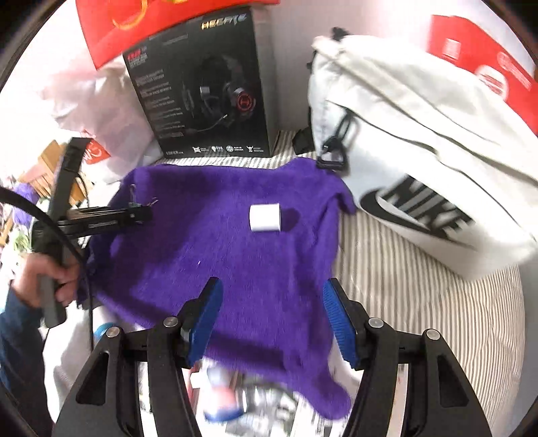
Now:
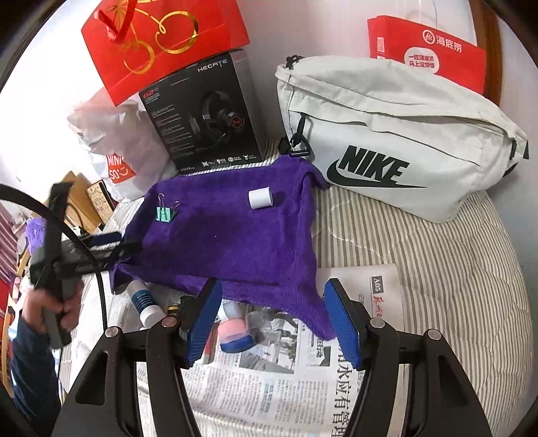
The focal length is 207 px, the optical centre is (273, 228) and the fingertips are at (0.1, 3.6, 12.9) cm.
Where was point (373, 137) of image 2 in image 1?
[439, 171]
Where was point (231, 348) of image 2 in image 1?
[216, 417]
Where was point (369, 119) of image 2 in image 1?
[438, 144]
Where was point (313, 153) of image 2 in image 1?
[349, 168]
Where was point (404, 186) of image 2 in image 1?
[455, 241]
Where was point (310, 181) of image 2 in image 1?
[337, 205]
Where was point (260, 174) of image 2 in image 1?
[267, 180]
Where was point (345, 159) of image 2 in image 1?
[394, 190]
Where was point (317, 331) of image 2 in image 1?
[320, 409]
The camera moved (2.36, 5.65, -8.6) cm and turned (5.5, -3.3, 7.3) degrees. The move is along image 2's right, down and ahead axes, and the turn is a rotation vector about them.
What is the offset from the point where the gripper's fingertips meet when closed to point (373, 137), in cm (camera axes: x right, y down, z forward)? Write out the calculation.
Same point in image 1: (439, 171)
Lens distortion: too large to triangulate
Depth ≈ 21.5 cm
Right of the camera ≈ 12.3 cm
Down from the camera ≈ -11.2 cm
From the fingertips = (right, down, depth) - fingertips = (12.3, -11.2, 21.5) - (0.1, 3.6, 12.9) = (12.2, -14.8, 8.6) cm
Would closing now pinch that exact spot? no
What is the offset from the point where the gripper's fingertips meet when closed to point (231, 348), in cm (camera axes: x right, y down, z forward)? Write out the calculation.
Same point in image 1: (216, 417)
Lens distortion: too large to triangulate
Depth ≈ 18.8 cm
Right of the camera ≈ -4.3 cm
Down from the camera ≈ 12.5 cm
From the fingertips = (right, down, depth) - fingertips = (-4.3, 12.5, 18.8) - (0.1, 3.6, 12.9) = (-4.4, 8.9, 5.9) cm
Would closing now pinch that exact spot? no
